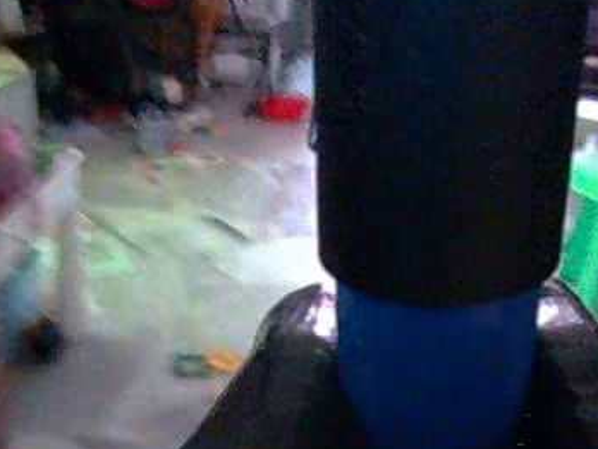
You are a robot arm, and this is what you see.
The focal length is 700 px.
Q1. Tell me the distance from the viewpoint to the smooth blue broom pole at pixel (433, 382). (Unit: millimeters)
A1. 62 mm.

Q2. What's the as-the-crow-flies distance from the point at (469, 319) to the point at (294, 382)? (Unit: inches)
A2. 0.7 in.

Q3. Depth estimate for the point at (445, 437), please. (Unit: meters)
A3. 0.065 m.

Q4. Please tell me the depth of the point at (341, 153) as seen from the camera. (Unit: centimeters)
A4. 6.1 cm.

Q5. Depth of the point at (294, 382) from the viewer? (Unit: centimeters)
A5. 6.7 cm.

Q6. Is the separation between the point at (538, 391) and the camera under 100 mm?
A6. Yes.

